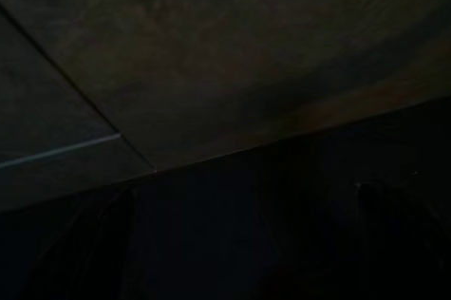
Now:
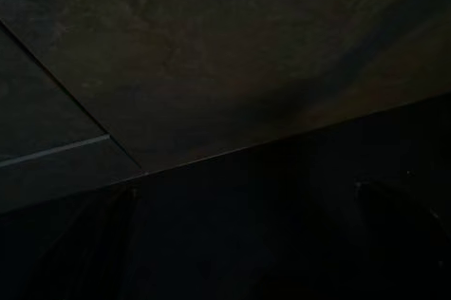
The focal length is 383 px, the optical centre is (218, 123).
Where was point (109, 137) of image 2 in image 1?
[120, 136]
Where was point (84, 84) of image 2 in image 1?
[97, 85]
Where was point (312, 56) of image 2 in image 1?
[321, 58]
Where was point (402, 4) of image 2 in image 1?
[411, 7]
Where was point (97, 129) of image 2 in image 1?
[108, 128]
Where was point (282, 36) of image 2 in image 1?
[292, 39]
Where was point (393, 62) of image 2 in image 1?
[401, 63]
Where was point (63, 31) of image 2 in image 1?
[79, 35]
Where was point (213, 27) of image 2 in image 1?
[224, 30]
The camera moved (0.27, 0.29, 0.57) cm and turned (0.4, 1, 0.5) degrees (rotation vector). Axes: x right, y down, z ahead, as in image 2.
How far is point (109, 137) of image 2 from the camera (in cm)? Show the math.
Same point in image 1: (120, 136)
Lens distortion: small
With the camera's turn undone = (120, 136) rotated by (-0.4, -1, -0.5) degrees = (113, 140)
Disparity in x = 113 - 109 = 4 px, too small to triangulate
Estimated depth: about 42.5 cm
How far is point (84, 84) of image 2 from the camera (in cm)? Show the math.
Same point in image 1: (97, 85)
Lens distortion: small
With the camera's turn undone = (97, 85) rotated by (-0.4, -1, -0.5) degrees = (89, 89)
Disparity in x = 89 - 84 = 5 px, too small to triangulate
Estimated depth: about 28.9 cm
